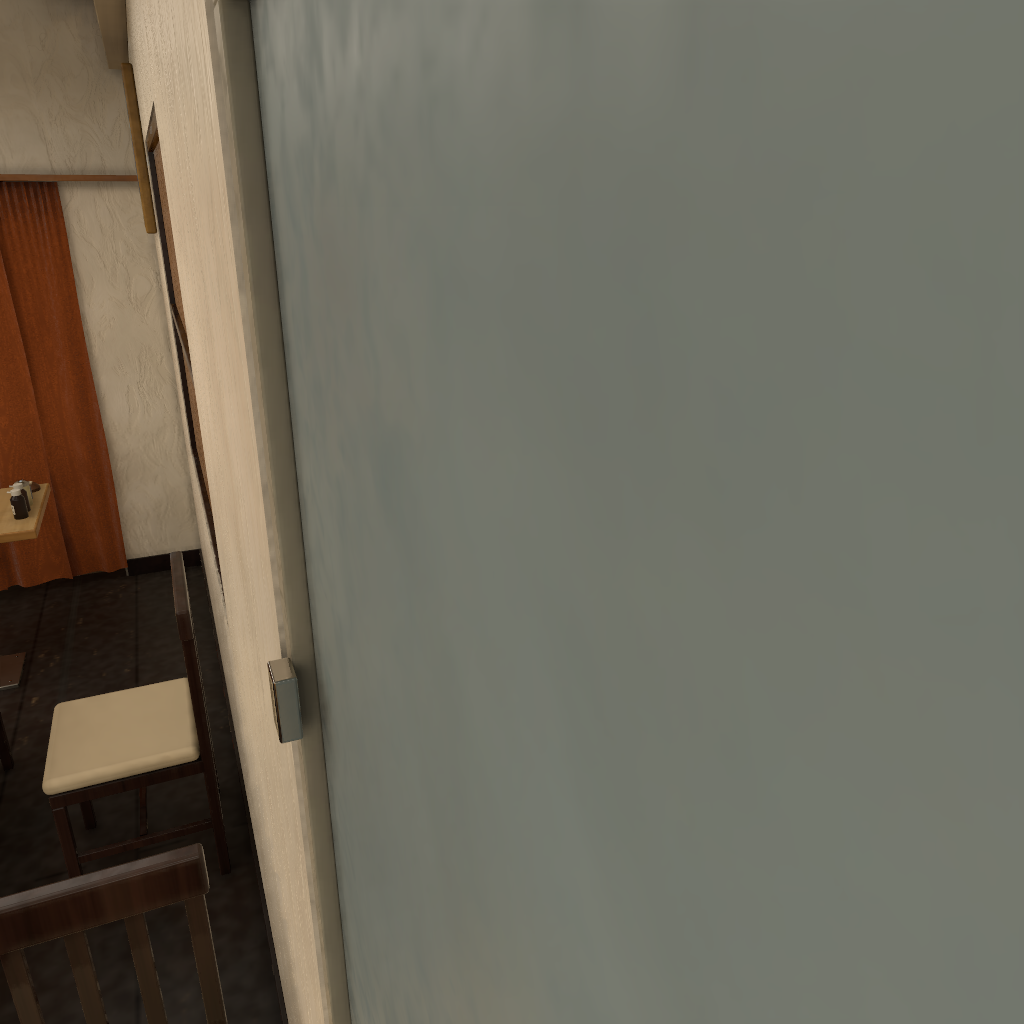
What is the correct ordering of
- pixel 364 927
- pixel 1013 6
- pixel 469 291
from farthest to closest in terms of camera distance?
pixel 364 927, pixel 469 291, pixel 1013 6

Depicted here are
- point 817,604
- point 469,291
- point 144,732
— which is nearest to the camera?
point 817,604

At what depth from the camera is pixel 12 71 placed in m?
3.30

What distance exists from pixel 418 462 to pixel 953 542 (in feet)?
0.62

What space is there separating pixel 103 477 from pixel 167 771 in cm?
223.1

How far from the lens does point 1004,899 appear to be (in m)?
0.08

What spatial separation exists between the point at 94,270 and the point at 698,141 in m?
4.14

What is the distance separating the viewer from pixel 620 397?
13.5 cm

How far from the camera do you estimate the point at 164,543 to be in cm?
417.6

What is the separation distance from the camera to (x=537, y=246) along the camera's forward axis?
0.15 m

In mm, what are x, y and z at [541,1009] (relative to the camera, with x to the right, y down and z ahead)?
(8, 134, 219)

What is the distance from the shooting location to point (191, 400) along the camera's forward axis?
262.1 centimetres

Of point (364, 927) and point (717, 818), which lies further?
point (364, 927)

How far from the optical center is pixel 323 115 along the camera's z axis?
1.004ft

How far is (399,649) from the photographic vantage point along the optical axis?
12.48 inches

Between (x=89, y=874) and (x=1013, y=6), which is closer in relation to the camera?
(x=1013, y=6)

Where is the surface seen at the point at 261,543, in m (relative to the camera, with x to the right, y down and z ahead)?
(-0.187, 0.024, 0.609)

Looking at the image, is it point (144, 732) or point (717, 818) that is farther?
point (144, 732)

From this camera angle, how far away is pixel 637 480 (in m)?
0.13

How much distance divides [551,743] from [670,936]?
50 millimetres

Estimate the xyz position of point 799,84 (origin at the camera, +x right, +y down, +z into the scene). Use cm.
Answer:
(3.2, -4.7, 9.0)

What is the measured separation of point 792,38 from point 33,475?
4.32 metres

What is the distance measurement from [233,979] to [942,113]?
7.919 feet
